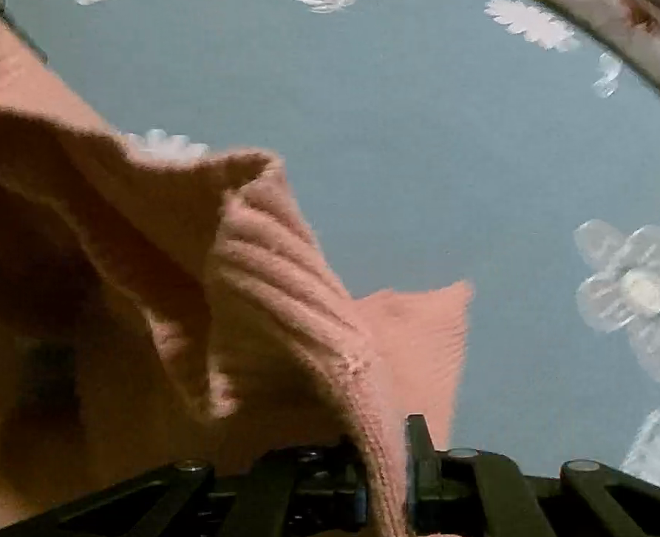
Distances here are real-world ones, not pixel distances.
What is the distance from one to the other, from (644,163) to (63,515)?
0.65m

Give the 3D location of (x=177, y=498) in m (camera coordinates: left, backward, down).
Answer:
(0.024, -0.077, 0.035)

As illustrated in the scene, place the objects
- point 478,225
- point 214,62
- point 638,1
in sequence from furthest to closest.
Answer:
point 638,1 → point 214,62 → point 478,225

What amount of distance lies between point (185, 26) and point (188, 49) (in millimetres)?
48

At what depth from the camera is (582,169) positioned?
0.53 metres

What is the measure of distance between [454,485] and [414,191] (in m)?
0.40

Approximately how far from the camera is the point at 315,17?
0.60 meters

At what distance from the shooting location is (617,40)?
69.1 centimetres

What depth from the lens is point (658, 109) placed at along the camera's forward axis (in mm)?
635

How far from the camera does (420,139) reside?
0.51 meters

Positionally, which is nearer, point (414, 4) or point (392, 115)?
point (392, 115)

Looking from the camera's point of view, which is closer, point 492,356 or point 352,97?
point 492,356

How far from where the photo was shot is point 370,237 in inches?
17.14

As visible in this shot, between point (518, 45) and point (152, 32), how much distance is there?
0.45 metres

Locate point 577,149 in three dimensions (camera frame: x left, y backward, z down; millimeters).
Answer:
(-265, -544, -133)

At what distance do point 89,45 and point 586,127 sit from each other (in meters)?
0.57

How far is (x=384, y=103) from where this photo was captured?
1.741 feet

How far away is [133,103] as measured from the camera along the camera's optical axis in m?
0.49

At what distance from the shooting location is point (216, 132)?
478 mm

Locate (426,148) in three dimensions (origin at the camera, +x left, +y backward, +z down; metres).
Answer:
(-0.089, -0.504, -0.114)

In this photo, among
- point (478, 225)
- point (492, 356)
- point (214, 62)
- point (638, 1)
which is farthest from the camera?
point (638, 1)

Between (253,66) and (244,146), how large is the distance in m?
0.12

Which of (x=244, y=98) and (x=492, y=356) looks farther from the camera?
(x=244, y=98)
